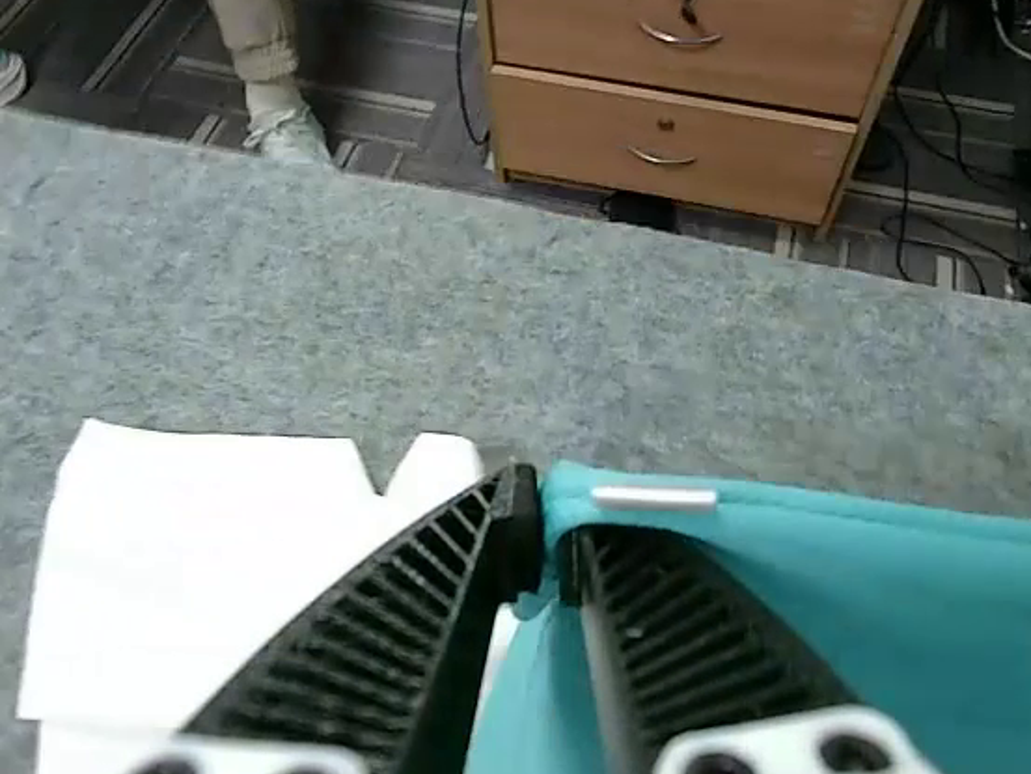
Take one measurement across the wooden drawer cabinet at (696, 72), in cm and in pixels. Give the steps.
Physical size ≈ 54.3 cm
Opposite edges: (485, 72), (893, 72)
Size in pixels = 893 − 485 = 408 px
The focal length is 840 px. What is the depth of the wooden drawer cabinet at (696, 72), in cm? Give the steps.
Depth = focal length × physical size ÷ size in pixels = 840 × 54.3 ÷ 408 = 111.8 cm
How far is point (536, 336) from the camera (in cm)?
43.6
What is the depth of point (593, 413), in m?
0.413
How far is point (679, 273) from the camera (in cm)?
45.2
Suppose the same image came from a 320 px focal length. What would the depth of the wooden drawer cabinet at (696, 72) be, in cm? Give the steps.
Depth = focal length × physical size ÷ size in pixels = 320 × 54.3 ÷ 408 = 42.6 cm
